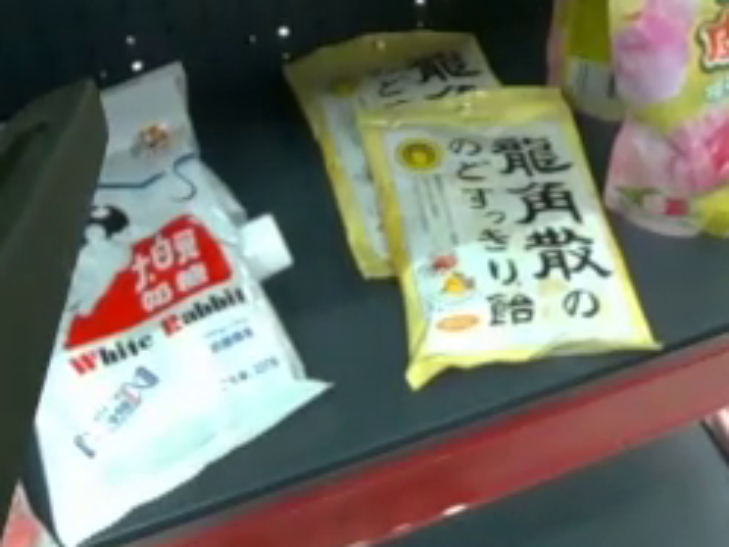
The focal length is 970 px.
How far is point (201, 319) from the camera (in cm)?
47.8
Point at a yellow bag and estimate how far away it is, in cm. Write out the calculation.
Location: (507, 251)
Endpoints: (392, 251), (603, 212)
Size in pixels = sqrt((603 - 392)^2 + (251 - 212)^2) = 215 px
True size ≈ 12.3 cm
Distance from the camera = focal length * true size / size in pixels = 970 * 12.3 / 215 = 55.5 cm
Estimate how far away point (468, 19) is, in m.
0.689
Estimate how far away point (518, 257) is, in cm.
52.1
